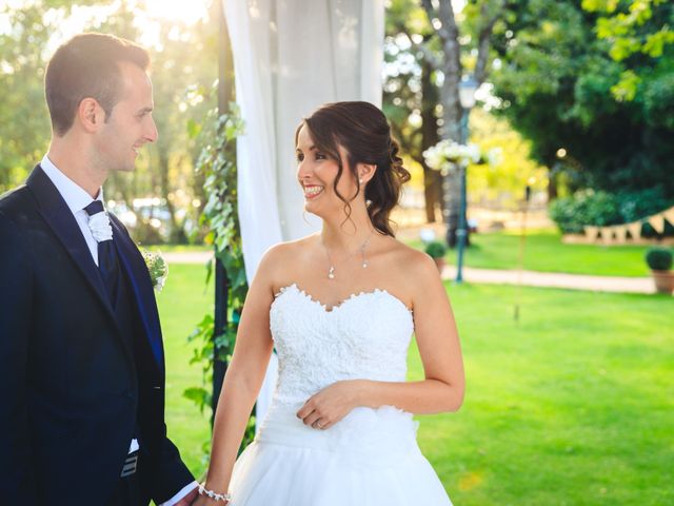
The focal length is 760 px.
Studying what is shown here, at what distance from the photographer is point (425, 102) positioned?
31.0m

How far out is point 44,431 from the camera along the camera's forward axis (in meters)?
1.77

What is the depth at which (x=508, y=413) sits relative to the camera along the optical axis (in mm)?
6637

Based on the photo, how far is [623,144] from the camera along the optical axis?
2531cm

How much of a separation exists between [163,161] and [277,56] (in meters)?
21.0

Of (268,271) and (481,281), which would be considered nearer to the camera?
(268,271)

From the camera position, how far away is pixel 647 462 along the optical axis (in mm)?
5418

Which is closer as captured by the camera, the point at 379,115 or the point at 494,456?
the point at 379,115

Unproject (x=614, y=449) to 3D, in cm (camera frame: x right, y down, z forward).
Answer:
(209, 148, 571)

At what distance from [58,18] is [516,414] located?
4.79 meters

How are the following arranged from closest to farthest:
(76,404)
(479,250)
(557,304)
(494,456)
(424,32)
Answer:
(76,404) < (494,456) < (557,304) < (479,250) < (424,32)

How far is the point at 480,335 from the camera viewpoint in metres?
9.98

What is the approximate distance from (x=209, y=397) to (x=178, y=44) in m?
2.09

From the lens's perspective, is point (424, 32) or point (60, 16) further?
point (424, 32)

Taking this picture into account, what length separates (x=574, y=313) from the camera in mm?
11492

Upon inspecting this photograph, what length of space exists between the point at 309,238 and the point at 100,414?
981mm

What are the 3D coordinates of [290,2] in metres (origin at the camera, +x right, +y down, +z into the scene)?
(-0.21, -1.15, 3.47)

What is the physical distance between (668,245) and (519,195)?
1152 inches

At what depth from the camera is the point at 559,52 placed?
2270 centimetres

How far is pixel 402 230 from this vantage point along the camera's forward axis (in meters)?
30.5

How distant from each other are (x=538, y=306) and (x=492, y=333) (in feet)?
7.96

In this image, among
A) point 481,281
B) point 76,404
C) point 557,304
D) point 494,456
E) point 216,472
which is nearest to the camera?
point 76,404

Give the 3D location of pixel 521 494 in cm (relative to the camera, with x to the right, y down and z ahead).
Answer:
(118, 155, 484)
